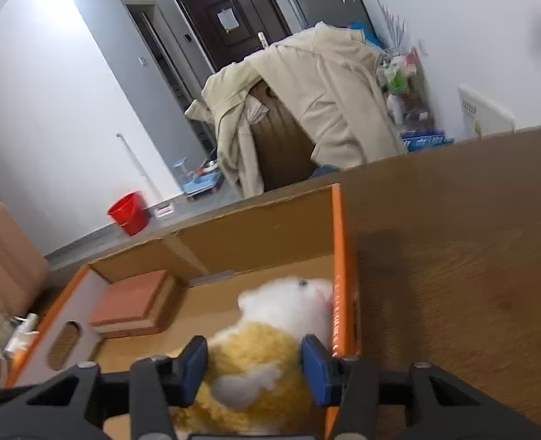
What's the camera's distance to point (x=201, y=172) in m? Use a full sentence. The z-distance from the camera to point (x=201, y=172) is 3.03 metres.
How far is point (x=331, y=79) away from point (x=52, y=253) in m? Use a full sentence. Point (x=331, y=79) and point (x=52, y=253) sit about 3.99 metres from each other.
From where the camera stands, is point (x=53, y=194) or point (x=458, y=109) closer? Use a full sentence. Between point (x=53, y=194) and point (x=458, y=109), the one more in the foreground is point (x=458, y=109).
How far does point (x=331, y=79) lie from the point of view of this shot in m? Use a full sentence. Point (x=331, y=79) is at a depth of 0.84 metres.
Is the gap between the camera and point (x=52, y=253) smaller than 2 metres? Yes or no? no
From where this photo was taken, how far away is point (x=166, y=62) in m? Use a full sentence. In this image, the depth of point (x=166, y=62) is roughly 3.36 metres.
